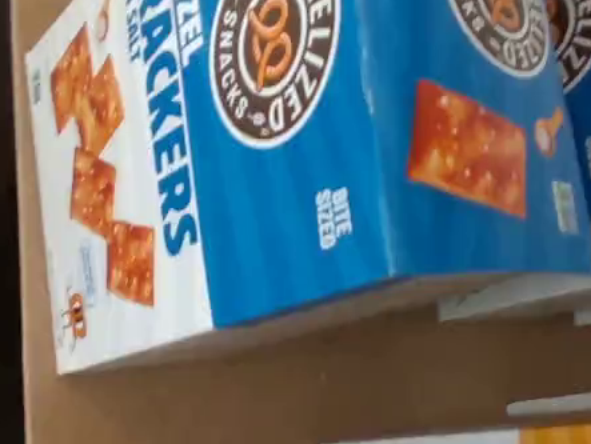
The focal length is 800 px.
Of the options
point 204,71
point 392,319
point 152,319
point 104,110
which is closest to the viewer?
point 204,71

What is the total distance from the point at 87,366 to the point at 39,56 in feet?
0.439

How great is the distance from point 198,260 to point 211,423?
15.5cm

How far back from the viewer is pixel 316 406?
1.326 ft

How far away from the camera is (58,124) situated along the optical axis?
328 mm

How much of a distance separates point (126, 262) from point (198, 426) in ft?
0.389

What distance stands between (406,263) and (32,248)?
0.221 metres

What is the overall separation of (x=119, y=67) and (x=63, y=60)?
0.055 m

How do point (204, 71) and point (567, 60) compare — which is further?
point (567, 60)

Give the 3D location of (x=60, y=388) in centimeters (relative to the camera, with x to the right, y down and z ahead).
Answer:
(-9.6, 6.9, 33.5)

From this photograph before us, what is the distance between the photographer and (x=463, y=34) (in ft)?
0.629

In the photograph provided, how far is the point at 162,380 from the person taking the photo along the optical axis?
1.183 feet

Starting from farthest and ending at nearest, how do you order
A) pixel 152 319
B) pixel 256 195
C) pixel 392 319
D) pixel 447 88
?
pixel 392 319 > pixel 152 319 > pixel 256 195 > pixel 447 88

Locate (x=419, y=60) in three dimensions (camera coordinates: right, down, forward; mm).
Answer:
(28, -37, 183)

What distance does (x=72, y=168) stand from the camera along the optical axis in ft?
1.034

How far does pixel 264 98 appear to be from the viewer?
21.3 cm

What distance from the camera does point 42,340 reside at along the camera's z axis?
33.7 cm

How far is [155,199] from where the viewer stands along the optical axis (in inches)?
10.18

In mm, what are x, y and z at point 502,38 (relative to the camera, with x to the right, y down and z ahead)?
(51, -46, 200)

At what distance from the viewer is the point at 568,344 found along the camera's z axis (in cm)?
53.0

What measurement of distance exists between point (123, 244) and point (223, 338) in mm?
49

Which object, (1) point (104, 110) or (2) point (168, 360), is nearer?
(1) point (104, 110)

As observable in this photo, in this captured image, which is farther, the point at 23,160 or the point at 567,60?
the point at 23,160
